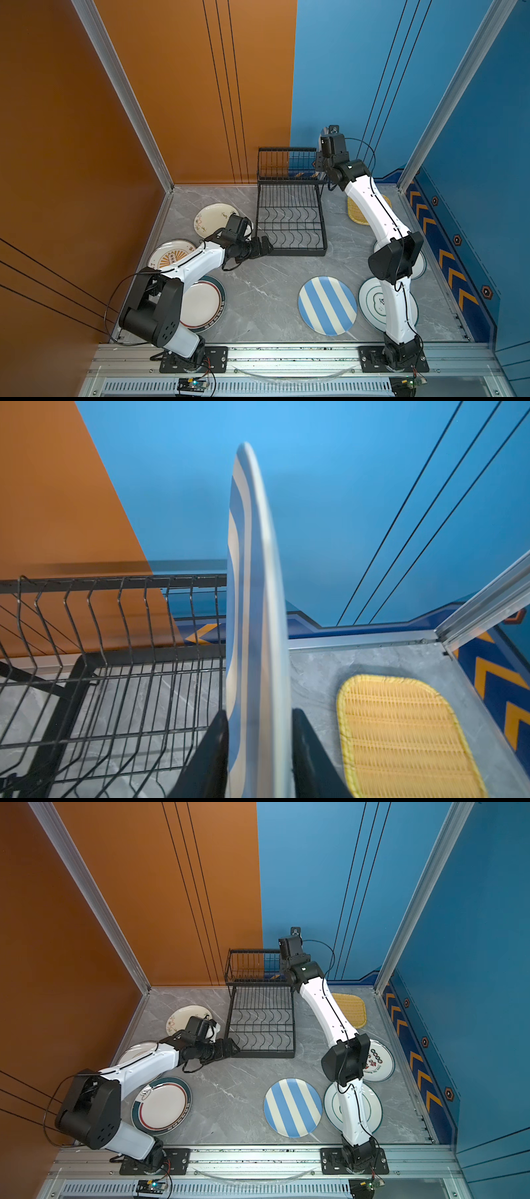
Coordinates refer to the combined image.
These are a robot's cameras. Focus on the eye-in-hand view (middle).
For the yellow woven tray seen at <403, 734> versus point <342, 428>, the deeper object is the yellow woven tray seen at <403, 734>.
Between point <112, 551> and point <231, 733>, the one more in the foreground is point <231, 733>.
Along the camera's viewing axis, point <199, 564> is 31 centimetres out.
